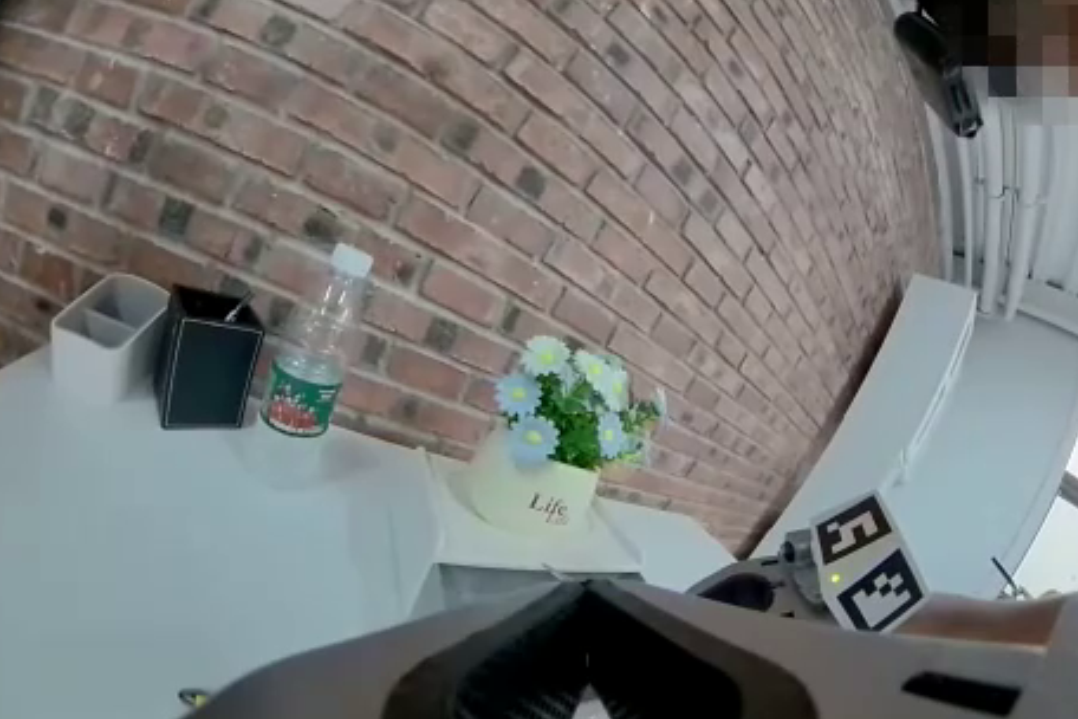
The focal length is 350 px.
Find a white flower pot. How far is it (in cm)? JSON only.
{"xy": [547, 500], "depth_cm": 30.9}
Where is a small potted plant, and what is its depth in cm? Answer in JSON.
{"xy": [573, 419], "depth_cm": 29.7}
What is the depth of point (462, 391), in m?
0.510
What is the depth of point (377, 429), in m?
0.469
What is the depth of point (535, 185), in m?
0.432
